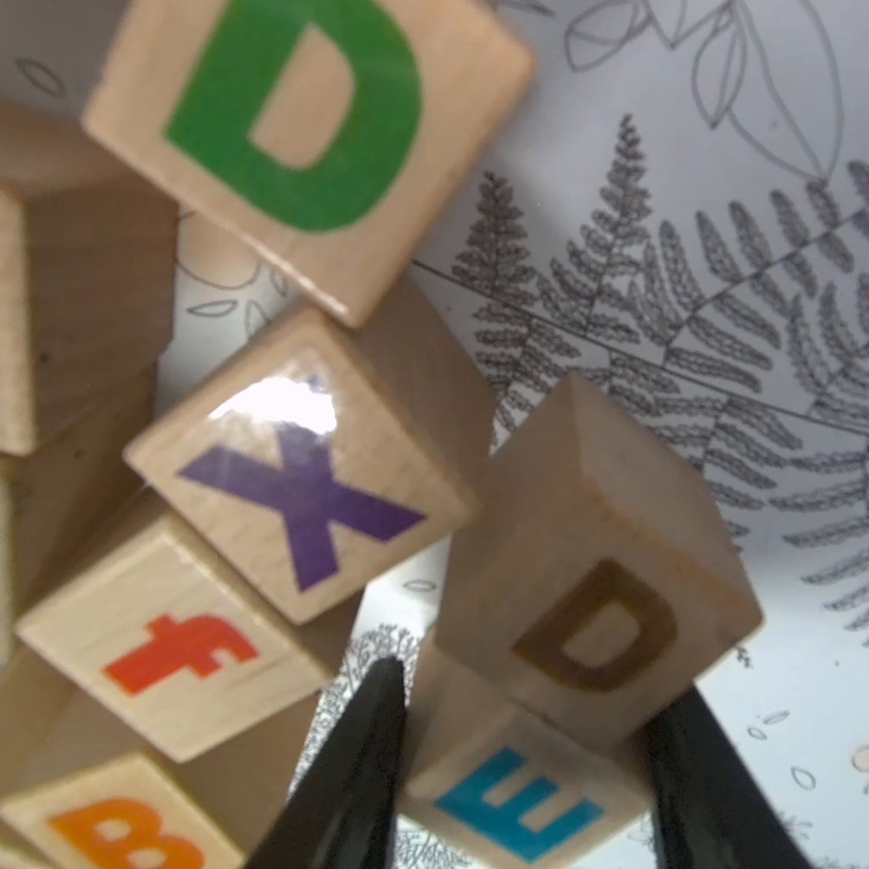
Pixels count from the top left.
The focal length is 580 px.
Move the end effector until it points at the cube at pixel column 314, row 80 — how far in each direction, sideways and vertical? 17 mm left; 85 mm up
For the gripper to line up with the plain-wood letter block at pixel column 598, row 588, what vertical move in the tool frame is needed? 35 mm up
